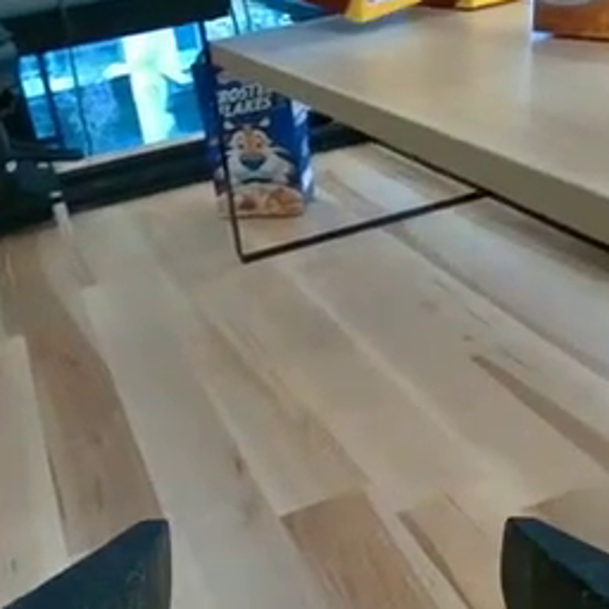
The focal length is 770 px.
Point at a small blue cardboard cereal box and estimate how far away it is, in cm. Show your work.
Location: (262, 143)
Opposite edges: (208, 143), (308, 133)
Size in the image = sqrt((308 - 208)^2 + (143 - 133)^2) = 100 px
Actual size: about 7.7 cm
Depth = focal length * actual size / size in the image = 770 * 7.7 / 100 = 59.3 cm
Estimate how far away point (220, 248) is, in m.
0.587
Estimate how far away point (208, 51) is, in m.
0.482
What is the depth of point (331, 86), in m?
0.327
